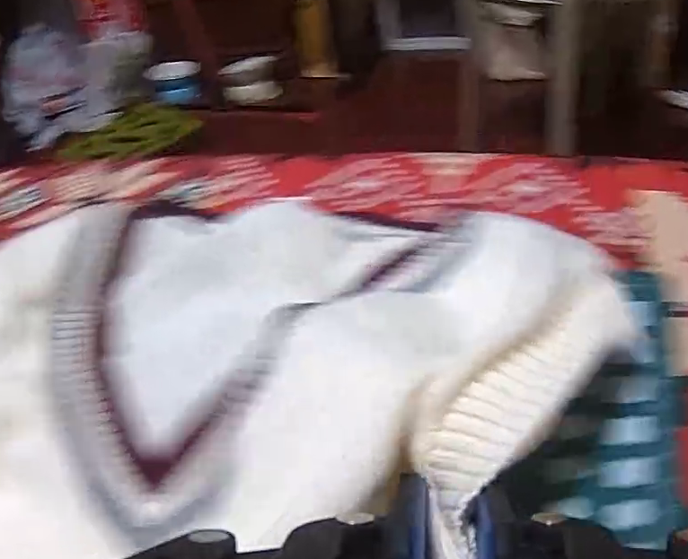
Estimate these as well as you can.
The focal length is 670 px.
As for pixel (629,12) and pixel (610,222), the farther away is pixel (629,12).
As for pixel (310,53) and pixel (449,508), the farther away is pixel (310,53).
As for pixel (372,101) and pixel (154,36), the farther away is pixel (154,36).
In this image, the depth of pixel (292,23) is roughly 168 centimeters.
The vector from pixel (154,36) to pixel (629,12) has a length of 130 centimeters.
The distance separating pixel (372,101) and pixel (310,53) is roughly 32 centimeters.
